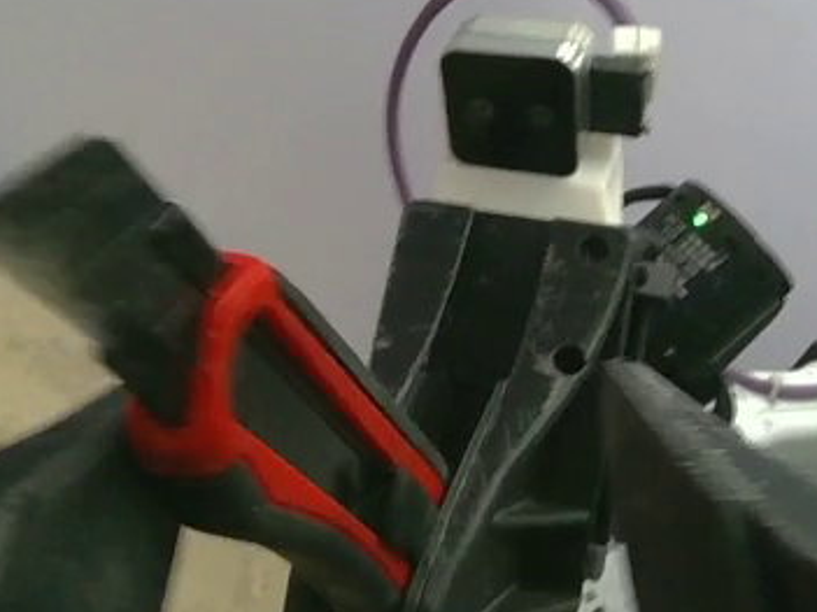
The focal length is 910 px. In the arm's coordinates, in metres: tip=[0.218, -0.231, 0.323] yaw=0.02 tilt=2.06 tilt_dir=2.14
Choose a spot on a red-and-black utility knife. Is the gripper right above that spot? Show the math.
Red-and-black utility knife: pixel (264, 429)
Spot straight below the gripper: (369, 415)
Gap right in the picture ≈ -0.013 m
Gap up in the picture ≈ -0.025 m
Picture right, in the arm's axes = (cos(yaw), sin(yaw)) = (cos(0.02), sin(0.02)) = (1.000, 0.020)
Picture up, in the arm's axes = (-sin(yaw), cos(yaw)) = (-0.020, 1.000)
Move = gap right * picture right + gap up * picture up = -0.013 * (1.000, 0.020) + (-0.025) * (-0.020, 1.000) = (-0.012, -0.025) m
Goal = tip + move = (0.218, -0.231) + (-0.012, -0.025) = (0.206, -0.256) m
Length of the move = sqrt((-0.012)^2 + (-0.025)^2) = 0.028 m
Lined up (within 0.02 m)? 0.028 >= 0.02, so no
